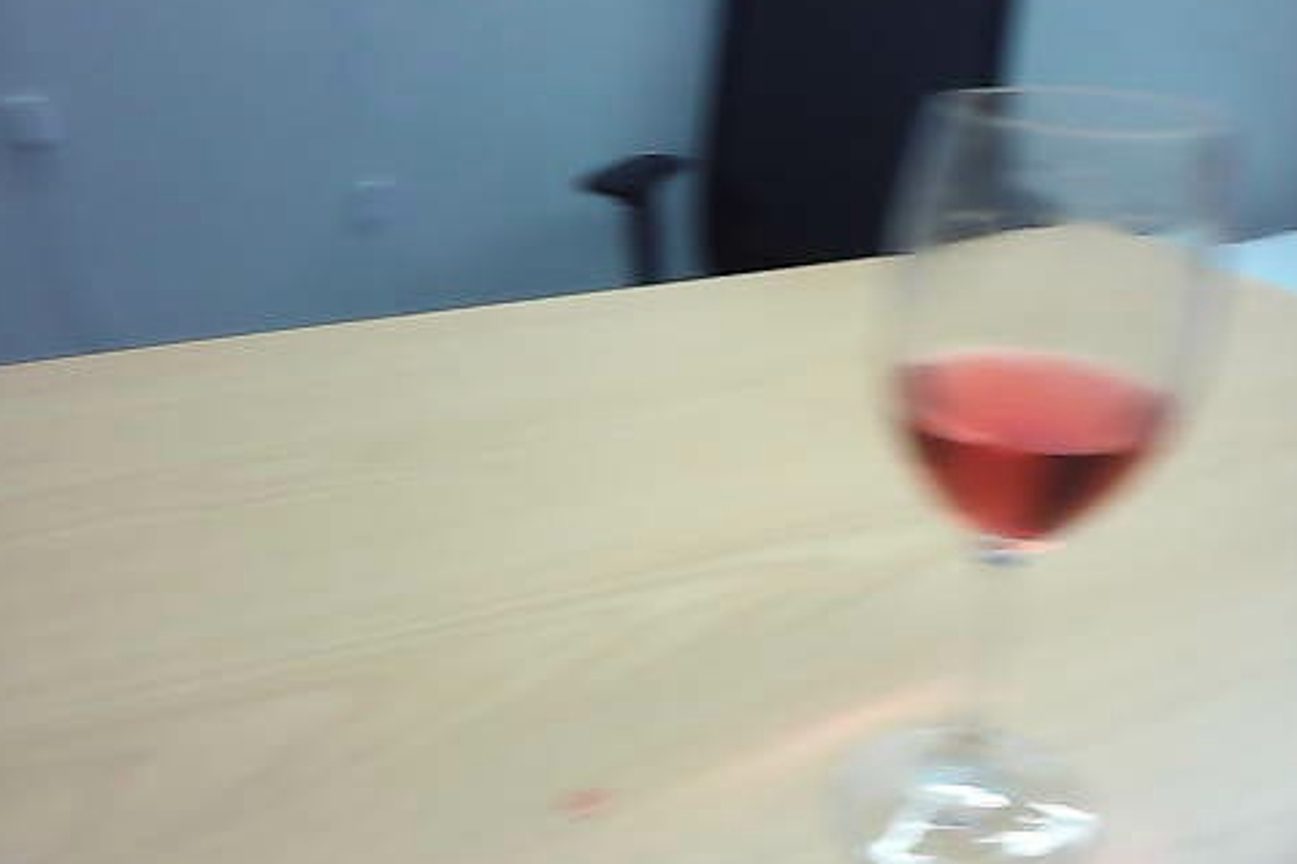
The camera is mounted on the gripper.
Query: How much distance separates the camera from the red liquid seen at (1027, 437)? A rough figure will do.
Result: Roughly 27 centimeters
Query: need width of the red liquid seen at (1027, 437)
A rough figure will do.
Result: Roughly 5 centimeters
